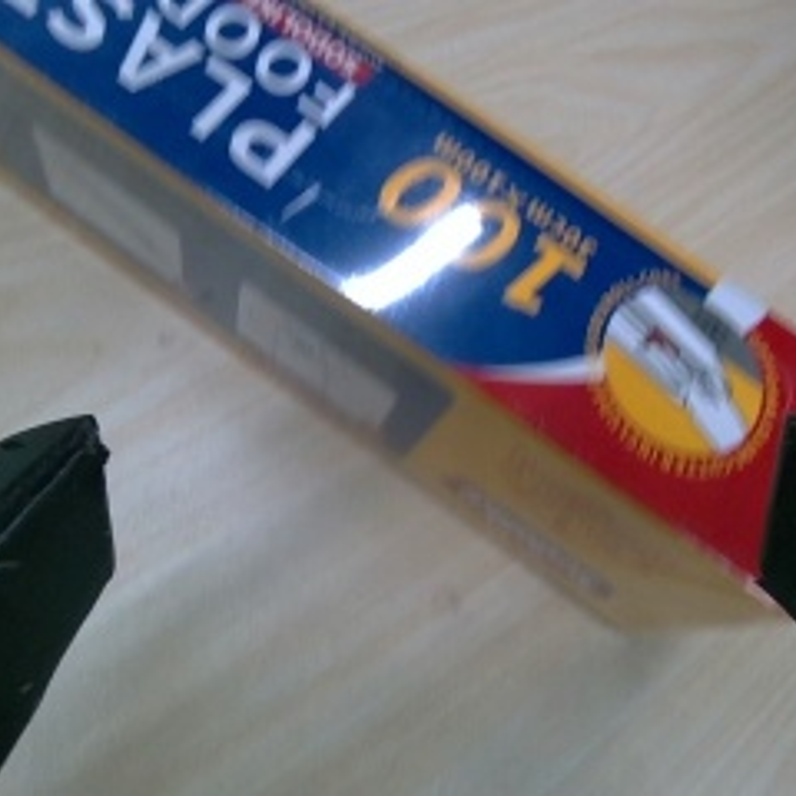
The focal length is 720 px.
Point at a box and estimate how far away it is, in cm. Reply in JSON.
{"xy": [572, 376], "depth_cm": 12.1}
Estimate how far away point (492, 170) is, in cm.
13.0
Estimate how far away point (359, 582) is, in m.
0.154
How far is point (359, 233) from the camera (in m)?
0.121
